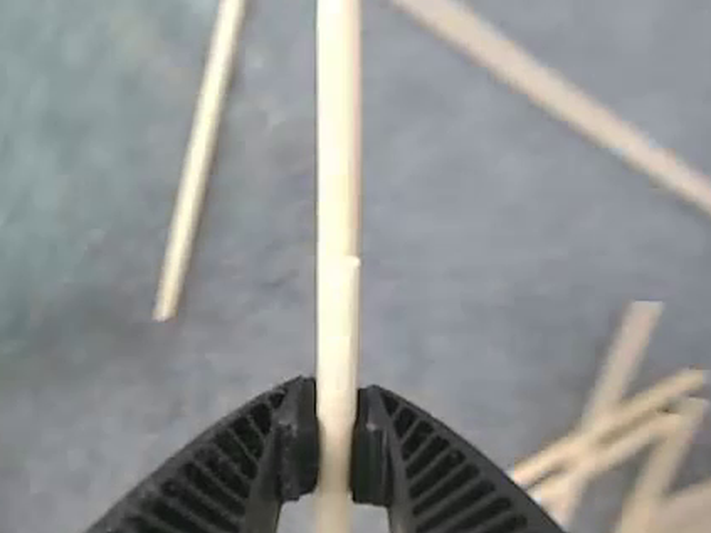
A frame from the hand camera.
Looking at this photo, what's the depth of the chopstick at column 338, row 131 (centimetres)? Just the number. 11.0
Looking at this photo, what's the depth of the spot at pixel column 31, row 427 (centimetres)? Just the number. 25.7
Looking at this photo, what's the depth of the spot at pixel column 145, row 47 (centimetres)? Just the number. 26.4
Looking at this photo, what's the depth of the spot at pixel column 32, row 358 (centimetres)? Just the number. 25.8
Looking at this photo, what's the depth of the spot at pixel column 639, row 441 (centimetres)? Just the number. 27.4
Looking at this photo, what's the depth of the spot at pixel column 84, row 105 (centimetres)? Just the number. 26.3
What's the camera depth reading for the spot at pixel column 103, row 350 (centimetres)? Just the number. 26.0
